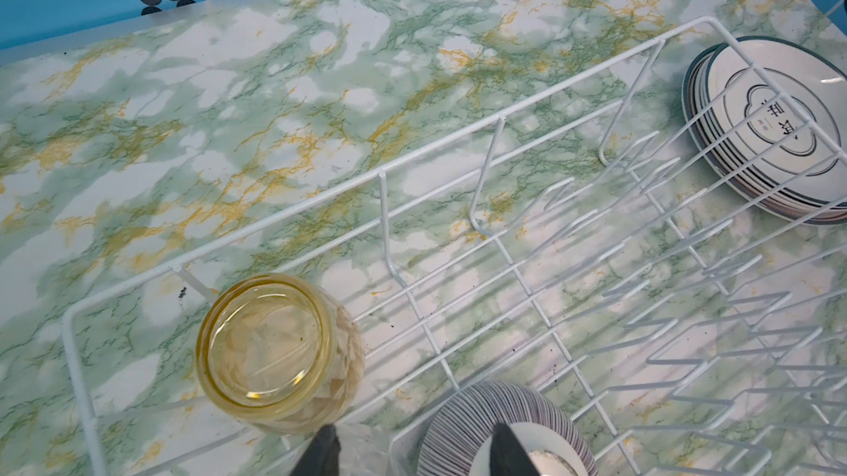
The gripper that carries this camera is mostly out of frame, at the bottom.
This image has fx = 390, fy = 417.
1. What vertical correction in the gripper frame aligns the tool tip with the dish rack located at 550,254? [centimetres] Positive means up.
-9.1
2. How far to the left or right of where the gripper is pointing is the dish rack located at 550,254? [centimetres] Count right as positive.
12.1
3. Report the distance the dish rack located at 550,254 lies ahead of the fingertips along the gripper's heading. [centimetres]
22.7
